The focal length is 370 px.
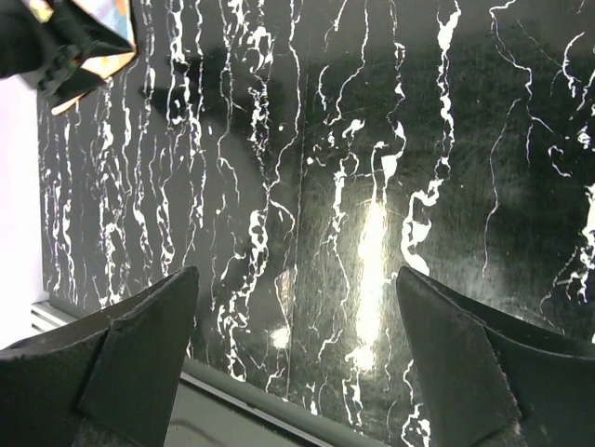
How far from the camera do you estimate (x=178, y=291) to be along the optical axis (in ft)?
0.41

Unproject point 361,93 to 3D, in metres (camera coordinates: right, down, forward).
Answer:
(0.053, -0.118, 0.320)

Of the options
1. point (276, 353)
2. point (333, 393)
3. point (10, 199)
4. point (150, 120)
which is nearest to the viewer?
point (333, 393)

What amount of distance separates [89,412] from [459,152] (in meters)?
0.28

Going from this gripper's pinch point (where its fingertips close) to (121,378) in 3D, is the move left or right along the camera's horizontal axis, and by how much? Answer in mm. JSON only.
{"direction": "left", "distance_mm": 41}

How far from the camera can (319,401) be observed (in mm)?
369

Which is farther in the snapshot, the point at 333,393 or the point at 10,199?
the point at 10,199

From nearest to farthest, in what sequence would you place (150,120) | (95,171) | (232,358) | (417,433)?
(417,433), (232,358), (150,120), (95,171)

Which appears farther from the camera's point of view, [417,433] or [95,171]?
[95,171]

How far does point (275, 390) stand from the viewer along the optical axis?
1.311ft

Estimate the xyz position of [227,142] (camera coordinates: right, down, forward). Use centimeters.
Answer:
(-8.4, -9.5, 41.1)

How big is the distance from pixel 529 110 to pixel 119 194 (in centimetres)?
51.6

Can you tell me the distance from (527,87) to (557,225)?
99mm

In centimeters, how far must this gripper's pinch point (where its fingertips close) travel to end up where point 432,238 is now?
18.3

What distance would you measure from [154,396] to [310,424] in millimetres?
319

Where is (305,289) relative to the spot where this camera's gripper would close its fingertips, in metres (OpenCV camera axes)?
(0.006, 0.043, 0.219)

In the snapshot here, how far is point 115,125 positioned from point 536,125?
1.711 ft

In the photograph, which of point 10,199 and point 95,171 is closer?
point 95,171

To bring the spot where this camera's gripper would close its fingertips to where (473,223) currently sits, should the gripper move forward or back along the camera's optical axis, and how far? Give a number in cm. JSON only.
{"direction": "forward", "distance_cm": 12.9}

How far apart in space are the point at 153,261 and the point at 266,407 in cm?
24.5

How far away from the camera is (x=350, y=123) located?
1.077 ft

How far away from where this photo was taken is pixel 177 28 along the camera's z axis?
443 millimetres

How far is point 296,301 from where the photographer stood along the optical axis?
375mm

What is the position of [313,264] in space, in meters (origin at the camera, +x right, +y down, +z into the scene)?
(0.012, 0.037, 0.360)

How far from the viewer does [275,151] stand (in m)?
0.38

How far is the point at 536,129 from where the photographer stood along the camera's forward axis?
0.25 meters

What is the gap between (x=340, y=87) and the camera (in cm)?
33.0
